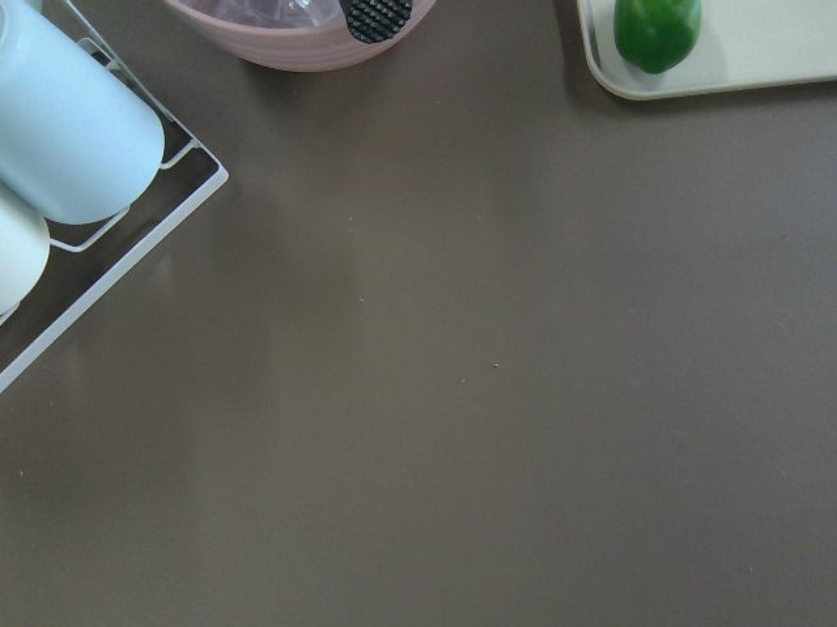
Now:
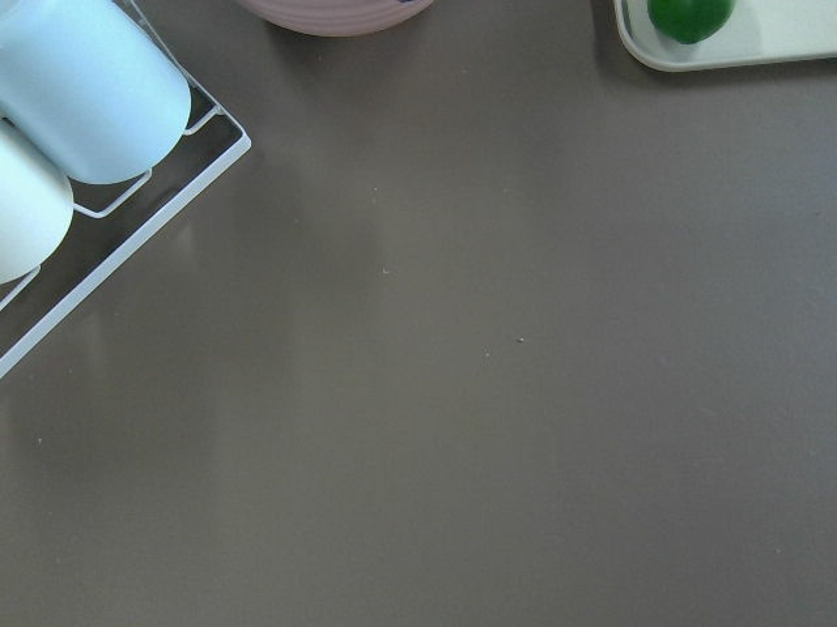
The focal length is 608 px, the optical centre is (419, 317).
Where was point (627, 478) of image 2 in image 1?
[602, 500]
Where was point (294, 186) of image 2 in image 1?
[272, 216]
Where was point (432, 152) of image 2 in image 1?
[406, 181]
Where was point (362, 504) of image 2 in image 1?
[342, 531]
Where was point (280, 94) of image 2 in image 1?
[257, 126]
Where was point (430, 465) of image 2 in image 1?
[409, 491]
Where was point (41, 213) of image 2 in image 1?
[17, 253]
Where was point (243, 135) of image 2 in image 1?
[220, 167]
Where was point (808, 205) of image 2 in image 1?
[775, 228]
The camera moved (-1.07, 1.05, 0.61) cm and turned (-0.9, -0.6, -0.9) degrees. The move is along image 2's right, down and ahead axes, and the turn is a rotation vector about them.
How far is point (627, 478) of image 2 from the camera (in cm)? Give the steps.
Match in image 1: (602, 500)
Lens distortion: small
Corrected for the turn = (602, 500) rotated by (0.9, 0.6, 0.9) degrees = (605, 493)
Disparity in x = 605 − 627 = -22 px
Pixels from centre = 605 − 419 = 186 px
Depth = (focal length × move right − pixels from centre × move ahead) / disparity = (608 × (-1.07) − 186 × 0.61) / (-22) = (-650.56 − 113.46) / (-22) = -764.02 / (-22) = 34.7 cm
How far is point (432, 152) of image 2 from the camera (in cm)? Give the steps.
Match in image 1: (406, 181)
Lens distortion: small
Corrected for the turn = (406, 181) rotated by (0.9, 0.6, 0.9) degrees = (415, 171)
Disparity in y = 171 − 152 = 19 px
Pixels from centre = 171 − 317 = -146 px
Depth = (focal length × move down − pixels from centre × move ahead) / disparity = (608 × 1.05 − (-146) × 0.61) / 19 = (638.4 − (-89.06)) / 19 = 727.46 / 19 = 38.3 cm
